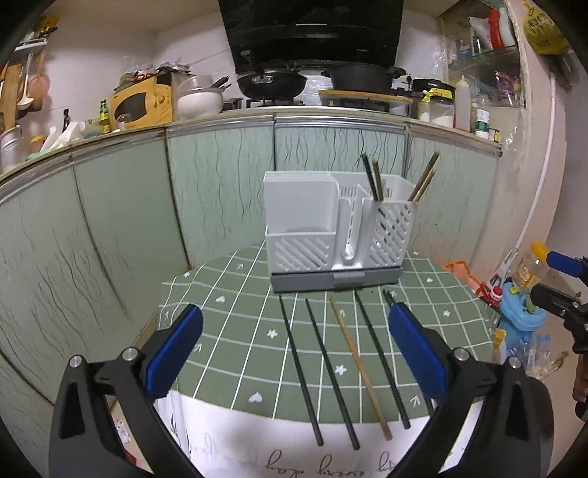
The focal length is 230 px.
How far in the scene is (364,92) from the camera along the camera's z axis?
2.450 ft

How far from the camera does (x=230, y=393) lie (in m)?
0.216

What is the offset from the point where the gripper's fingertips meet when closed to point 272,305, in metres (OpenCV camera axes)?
(-0.034, 0.062, 0.219)

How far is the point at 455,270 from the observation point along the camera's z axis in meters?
0.716

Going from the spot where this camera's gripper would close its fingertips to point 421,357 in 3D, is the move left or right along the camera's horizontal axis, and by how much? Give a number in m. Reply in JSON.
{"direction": "right", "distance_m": 0.051}

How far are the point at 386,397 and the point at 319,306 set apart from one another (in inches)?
6.93

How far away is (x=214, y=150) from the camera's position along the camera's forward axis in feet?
2.413

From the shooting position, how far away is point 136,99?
761 mm

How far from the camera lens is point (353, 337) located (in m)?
0.292

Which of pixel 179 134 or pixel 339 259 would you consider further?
pixel 179 134

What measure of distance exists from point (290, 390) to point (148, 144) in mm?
861

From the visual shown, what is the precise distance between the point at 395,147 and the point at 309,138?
11.38 inches

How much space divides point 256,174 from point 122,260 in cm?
55.6

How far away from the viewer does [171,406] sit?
196 mm

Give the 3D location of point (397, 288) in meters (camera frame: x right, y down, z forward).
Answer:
(0.190, 0.080, 0.381)

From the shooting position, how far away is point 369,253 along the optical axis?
35.4cm

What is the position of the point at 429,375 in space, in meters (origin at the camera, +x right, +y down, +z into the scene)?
(0.050, 0.049, 0.062)

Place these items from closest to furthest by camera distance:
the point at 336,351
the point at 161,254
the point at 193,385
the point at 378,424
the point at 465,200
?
the point at 378,424 < the point at 193,385 < the point at 336,351 < the point at 465,200 < the point at 161,254

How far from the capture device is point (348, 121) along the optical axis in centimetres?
63.7

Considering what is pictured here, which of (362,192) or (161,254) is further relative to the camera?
(161,254)

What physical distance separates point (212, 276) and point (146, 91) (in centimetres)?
106.9

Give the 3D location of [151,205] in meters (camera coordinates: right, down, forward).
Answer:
(-0.538, -0.147, 0.724)

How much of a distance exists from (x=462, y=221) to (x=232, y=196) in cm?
91.6

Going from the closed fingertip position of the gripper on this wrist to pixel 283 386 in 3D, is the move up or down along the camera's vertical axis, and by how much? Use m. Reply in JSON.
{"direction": "down", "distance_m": 0.132}

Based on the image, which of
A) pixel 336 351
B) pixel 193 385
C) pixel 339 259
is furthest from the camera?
pixel 339 259

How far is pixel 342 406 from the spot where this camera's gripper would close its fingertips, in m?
0.173
